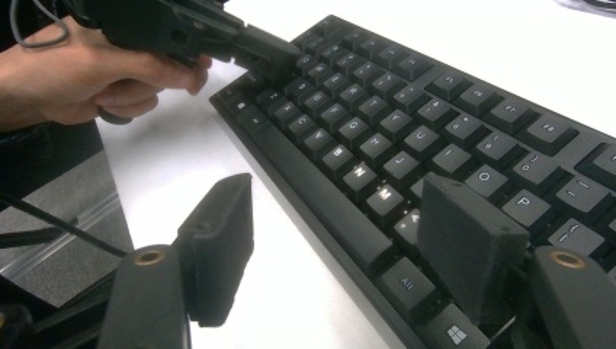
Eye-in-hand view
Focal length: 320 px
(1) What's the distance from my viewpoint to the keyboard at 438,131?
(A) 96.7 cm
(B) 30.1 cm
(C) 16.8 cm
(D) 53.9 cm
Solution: (C)
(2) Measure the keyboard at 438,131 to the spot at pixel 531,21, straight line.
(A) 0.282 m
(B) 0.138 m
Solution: (B)
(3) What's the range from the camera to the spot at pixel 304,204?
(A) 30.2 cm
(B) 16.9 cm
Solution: (B)
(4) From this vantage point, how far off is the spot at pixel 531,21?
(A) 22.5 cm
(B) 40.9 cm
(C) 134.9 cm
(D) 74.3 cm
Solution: (A)
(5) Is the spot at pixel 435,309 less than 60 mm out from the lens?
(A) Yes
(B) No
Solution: (B)
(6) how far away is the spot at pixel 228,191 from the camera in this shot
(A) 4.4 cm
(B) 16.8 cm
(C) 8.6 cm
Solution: (C)
